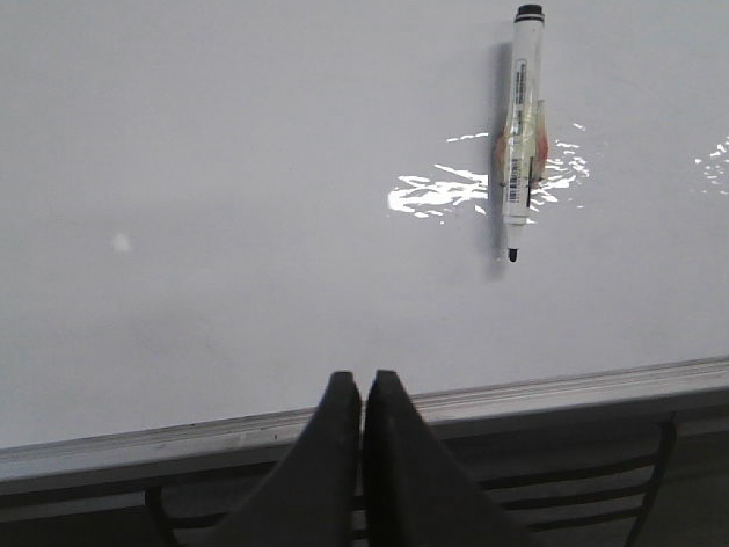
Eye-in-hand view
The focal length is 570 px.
Input: Does the whiteboard at (247,204) fall at a range of less than 0.5 meters from the camera?
Output: Yes.
Input: Depth estimate for point (44,34), please.
Output: Approximately 0.313 meters.
